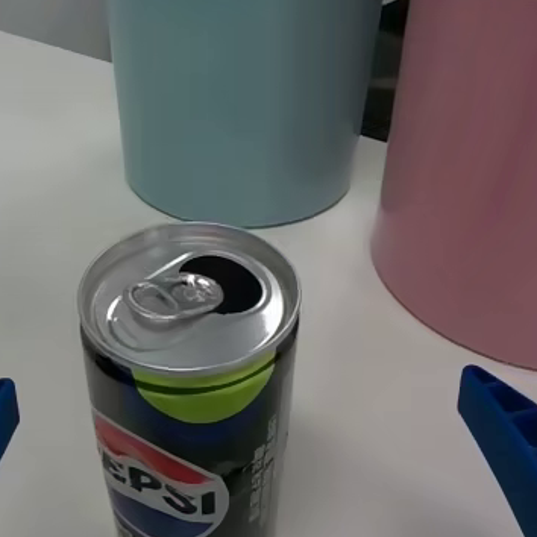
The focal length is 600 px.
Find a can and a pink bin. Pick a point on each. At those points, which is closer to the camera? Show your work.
Can: pixel (188, 363), depth ≈ 12.2 cm
Pink bin: pixel (492, 205), depth ≈ 22.7 cm
Depths: 12.2 < 22.7
Answer: can
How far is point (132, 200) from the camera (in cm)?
35.7
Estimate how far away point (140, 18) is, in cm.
28.4
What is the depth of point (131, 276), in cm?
14.3
